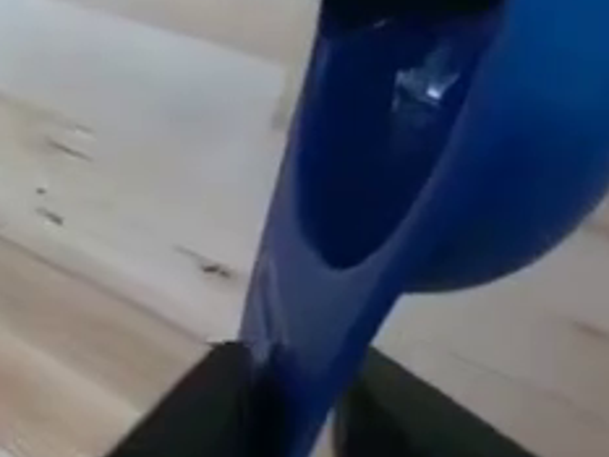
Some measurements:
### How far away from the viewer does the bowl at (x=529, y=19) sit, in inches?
3.5

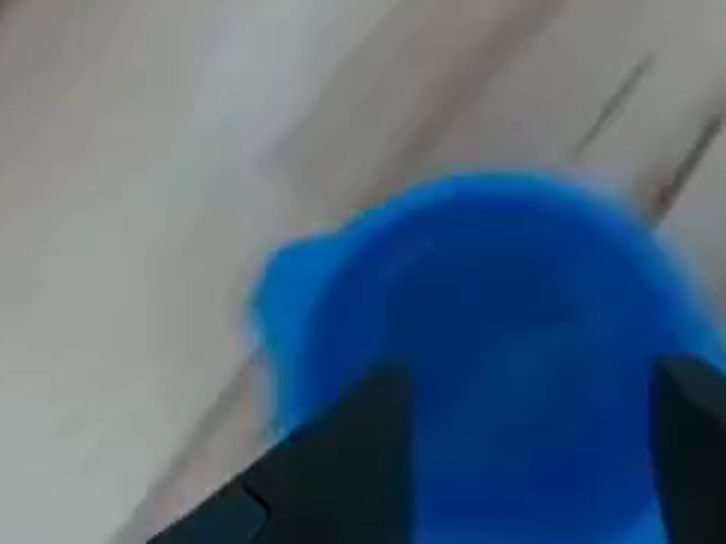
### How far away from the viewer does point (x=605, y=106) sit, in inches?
8.1

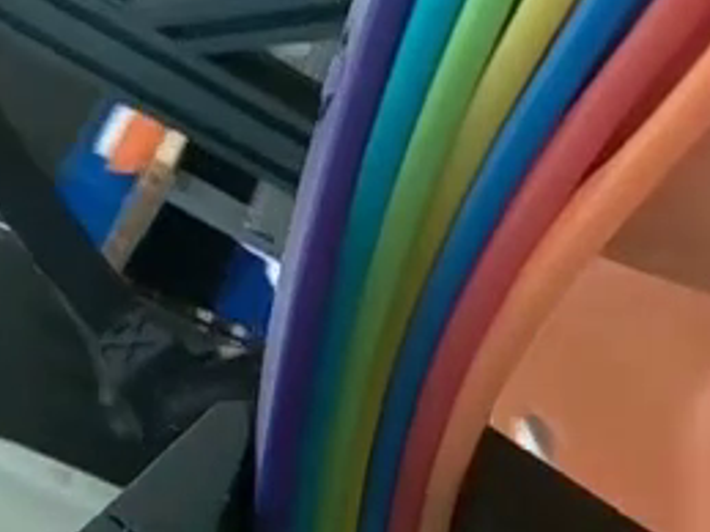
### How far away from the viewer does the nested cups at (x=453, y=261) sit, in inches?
3.0

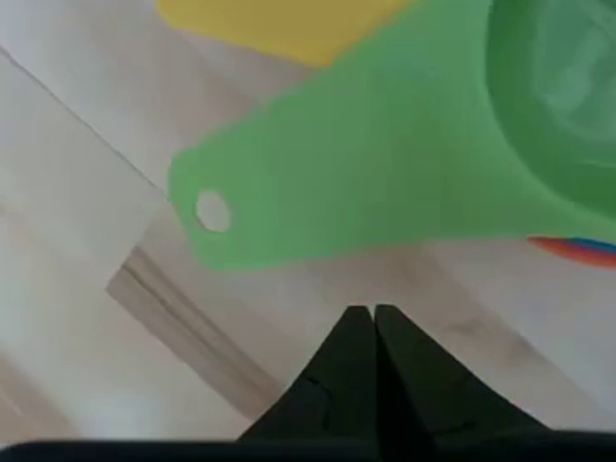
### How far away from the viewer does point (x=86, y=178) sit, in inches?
7.5

